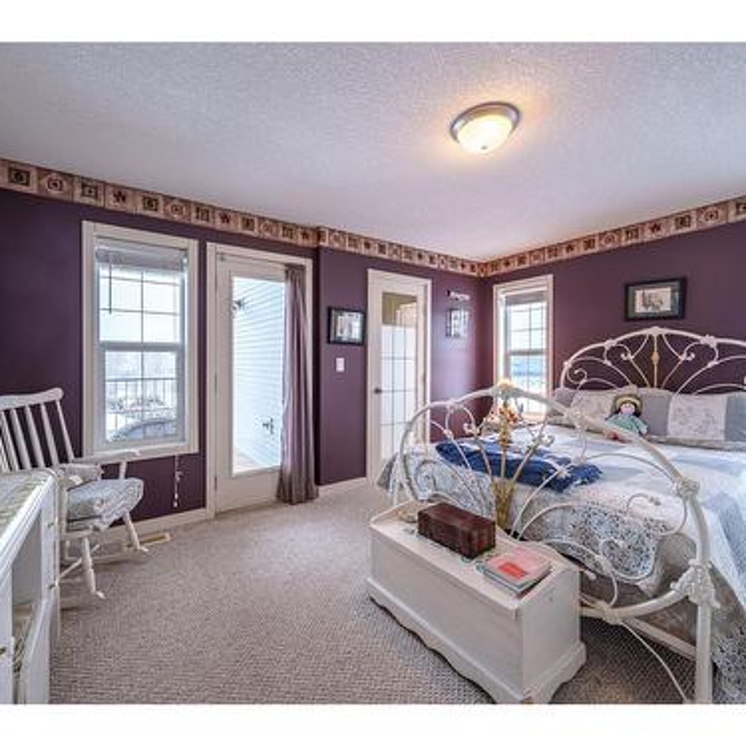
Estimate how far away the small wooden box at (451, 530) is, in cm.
167.6
